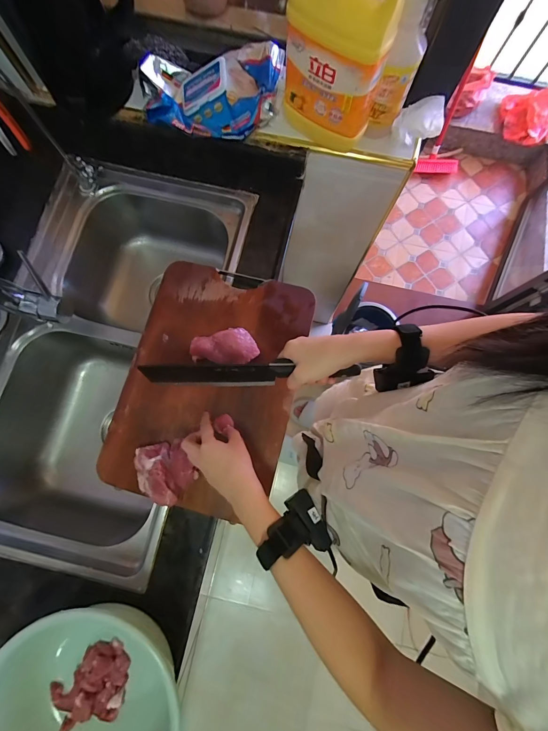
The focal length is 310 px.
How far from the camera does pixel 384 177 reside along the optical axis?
0.606m

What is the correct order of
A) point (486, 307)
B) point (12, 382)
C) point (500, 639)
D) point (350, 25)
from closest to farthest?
point (500, 639), point (350, 25), point (12, 382), point (486, 307)

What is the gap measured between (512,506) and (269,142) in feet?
2.157

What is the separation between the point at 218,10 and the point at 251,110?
279 millimetres

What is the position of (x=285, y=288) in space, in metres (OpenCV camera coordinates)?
(0.021, -0.135, 0.544)

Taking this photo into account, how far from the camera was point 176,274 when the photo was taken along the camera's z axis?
561 mm

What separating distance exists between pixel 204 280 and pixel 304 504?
15.84 inches

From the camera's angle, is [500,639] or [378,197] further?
[378,197]

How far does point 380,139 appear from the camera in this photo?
1.884 feet

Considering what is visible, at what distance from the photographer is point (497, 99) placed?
157.4 cm

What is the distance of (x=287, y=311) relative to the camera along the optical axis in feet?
1.760

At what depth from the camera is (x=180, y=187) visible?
0.627 meters

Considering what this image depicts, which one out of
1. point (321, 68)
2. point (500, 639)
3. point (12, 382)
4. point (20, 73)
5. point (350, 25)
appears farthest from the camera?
point (12, 382)

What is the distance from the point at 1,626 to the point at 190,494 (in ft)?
1.078

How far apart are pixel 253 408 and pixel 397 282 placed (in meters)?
1.247

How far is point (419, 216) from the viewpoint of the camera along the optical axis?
1590 millimetres

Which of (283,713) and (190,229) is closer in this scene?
(190,229)

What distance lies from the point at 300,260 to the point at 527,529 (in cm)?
90.6

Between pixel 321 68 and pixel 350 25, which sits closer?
pixel 350 25

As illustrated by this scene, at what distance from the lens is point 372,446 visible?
32.8 cm

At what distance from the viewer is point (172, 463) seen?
46.1 cm

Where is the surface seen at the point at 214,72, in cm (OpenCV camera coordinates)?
(-10.3, -50.2, 53.1)

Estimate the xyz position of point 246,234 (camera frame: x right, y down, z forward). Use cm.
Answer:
(-5.2, -25.0, 59.1)
